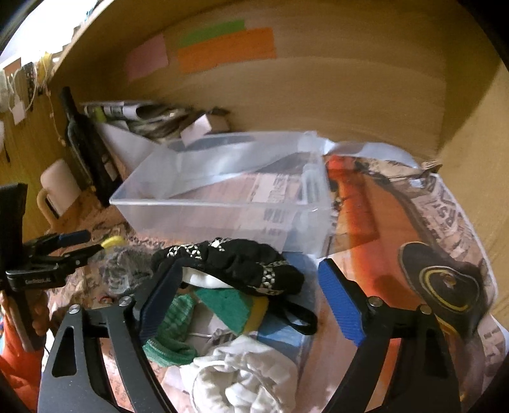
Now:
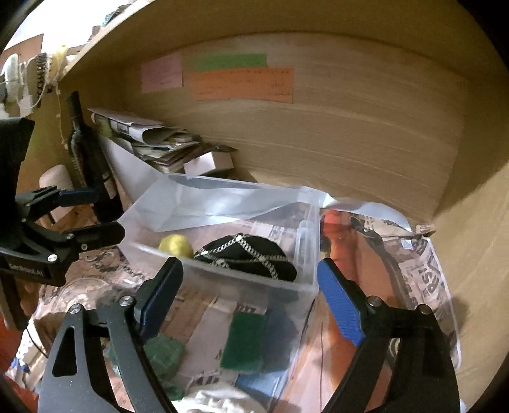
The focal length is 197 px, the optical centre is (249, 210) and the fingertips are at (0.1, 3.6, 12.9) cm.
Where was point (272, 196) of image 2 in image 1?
[271, 148]
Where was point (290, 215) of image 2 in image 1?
[292, 166]
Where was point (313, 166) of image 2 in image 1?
[308, 114]
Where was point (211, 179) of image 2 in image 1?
[209, 138]
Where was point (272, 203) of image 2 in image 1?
[273, 156]
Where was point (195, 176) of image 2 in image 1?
[193, 141]
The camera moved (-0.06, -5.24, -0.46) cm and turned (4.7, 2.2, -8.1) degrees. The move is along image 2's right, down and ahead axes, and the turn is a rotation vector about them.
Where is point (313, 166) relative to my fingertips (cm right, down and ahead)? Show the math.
Match in image 1: (308, 114)
Lens distortion: too large to triangulate
Depth by eye ≈ 34.0 cm
Right of the camera ≈ 11.7 cm
Down from the camera ≈ -8.1 cm
Offset = (right, down, depth) - fingertips = (11.7, -8.1, 34.0) - (0.1, 3.6, 12.9) = (11.6, -11.7, 21.1) cm
Would the fingertips close on that exact spot? no
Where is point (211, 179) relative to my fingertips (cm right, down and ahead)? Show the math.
Match in image 1: (209, 138)
Lens distortion: too large to triangulate
Depth by eye ≈ 30.8 cm
Right of the camera ≈ -6.1 cm
Down from the camera ≈ -4.9 cm
Offset = (right, down, depth) - fingertips = (-6.1, -4.9, 30.8) - (0.1, 3.6, 12.9) = (-6.2, -8.5, 17.9) cm
Would the fingertips close on that exact spot? no
